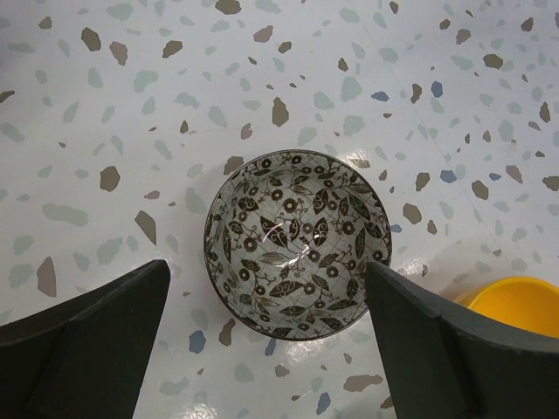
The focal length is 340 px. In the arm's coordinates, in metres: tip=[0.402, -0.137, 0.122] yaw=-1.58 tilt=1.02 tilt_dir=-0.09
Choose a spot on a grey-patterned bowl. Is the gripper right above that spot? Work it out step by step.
Grey-patterned bowl: pixel (298, 223)
Going straight down, the gripper lands at: (253, 269)
Offset right in the image ≈ 0.033 m
Offset up in the image ≈ 0.034 m
Image right, in the arm's axes = (cos(yaw), sin(yaw)) = (cos(-1.58), sin(-1.58)) = (-0.009, -1.000)
Image up, in the arm's axes = (-sin(yaw), cos(yaw)) = (1.000, -0.009)
Move = offset right * image right + offset up * image up = 0.033 * (-0.009, -1.000) + 0.034 * (1.000, -0.009) = (0.034, -0.033) m
Target = tip + move = (0.402, -0.137) + (0.034, -0.033) = (0.436, -0.170) m
Distance to move = sqrt(0.034^2 + (-0.033)^2) = 0.047 m
Lined up (within 0.02 m)? 0.047 >= 0.02, so no
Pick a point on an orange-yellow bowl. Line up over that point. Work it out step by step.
Orange-yellow bowl: pixel (519, 301)
Going straight down, the gripper lands at: (253, 269)
Offset right in the image ≈ 0.194 m
Offset up in the image ≈ -0.023 m
Image right, in the arm's axes = (cos(yaw), sin(yaw)) = (cos(-1.58), sin(-1.58)) = (-0.009, -1.000)
Image up, in the arm's axes = (-sin(yaw), cos(yaw)) = (1.000, -0.009)
Move = offset right * image right + offset up * image up = 0.194 * (-0.009, -1.000) + (-0.023) * (1.000, -0.009) = (-0.025, -0.194) m
Target = tip + move = (0.402, -0.137) + (-0.025, -0.194) = (0.377, -0.331) m
Distance to move = sqrt((-0.025)^2 + (-0.194)^2) = 0.196 m
Lined up before the move (within 0.02 m)? 0.196 >= 0.02, so no
